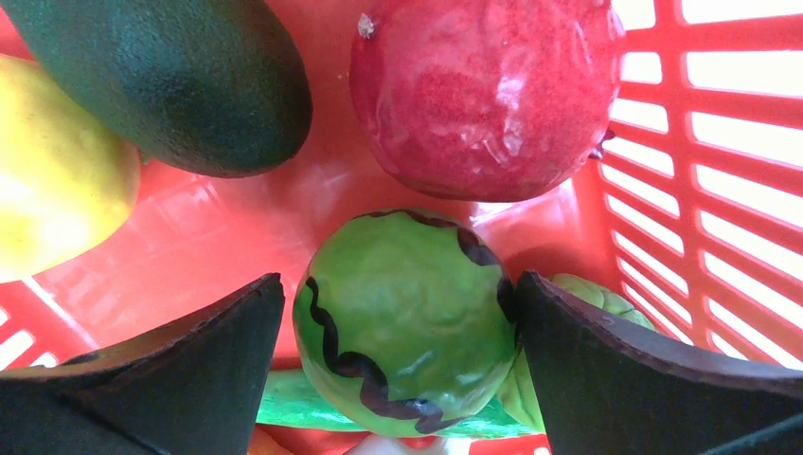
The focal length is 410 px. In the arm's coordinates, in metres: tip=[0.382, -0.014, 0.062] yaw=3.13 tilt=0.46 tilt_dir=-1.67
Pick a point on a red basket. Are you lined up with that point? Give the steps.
Red basket: pixel (673, 220)
Where the gripper would land: (398, 280)
Gap right in the image ≈ 0.087 m
Gap up in the image ≈ 0.028 m
Image right, in the arm's axes = (cos(yaw), sin(yaw)) = (cos(3.13), sin(3.13)) = (-1.000, 0.012)
Image up, in the arm's axes = (-sin(yaw), cos(yaw)) = (-0.012, -1.000)
Move = gap right * image right + gap up * image up = 0.087 * (-1.000, 0.012) + 0.028 * (-0.012, -1.000) = (-0.087, -0.027) m
New position = tip + move = (0.382, -0.014) + (-0.087, -0.027) = (0.295, -0.041) m
Length of the move = sqrt((-0.087)^2 + (-0.027)^2) = 0.091 m
Lined up (within 0.02 m)? 0.091 >= 0.02, so no
